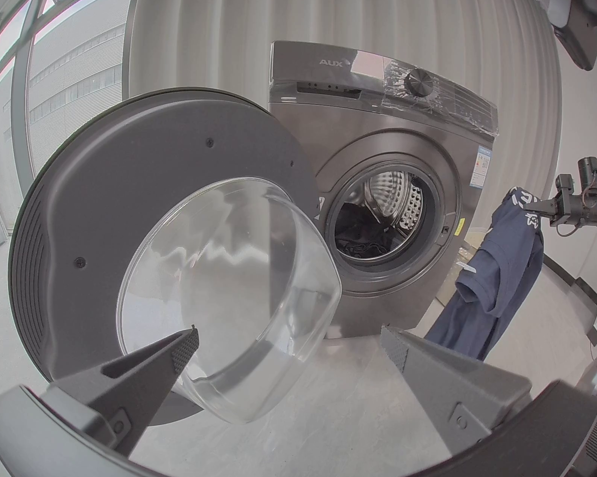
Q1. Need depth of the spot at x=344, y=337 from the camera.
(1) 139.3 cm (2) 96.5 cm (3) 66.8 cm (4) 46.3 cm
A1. (3) 66.8 cm

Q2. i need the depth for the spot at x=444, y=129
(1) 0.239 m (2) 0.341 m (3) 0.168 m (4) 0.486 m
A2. (2) 0.341 m

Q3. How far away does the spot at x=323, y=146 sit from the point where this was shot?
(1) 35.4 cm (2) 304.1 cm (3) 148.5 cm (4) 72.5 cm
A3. (1) 35.4 cm

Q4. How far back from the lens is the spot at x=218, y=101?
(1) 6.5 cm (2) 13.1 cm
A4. (2) 13.1 cm

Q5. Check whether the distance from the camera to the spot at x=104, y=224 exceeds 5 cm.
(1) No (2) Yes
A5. (2) Yes

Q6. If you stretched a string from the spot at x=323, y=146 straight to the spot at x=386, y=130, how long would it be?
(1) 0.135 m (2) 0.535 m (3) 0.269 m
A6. (1) 0.135 m

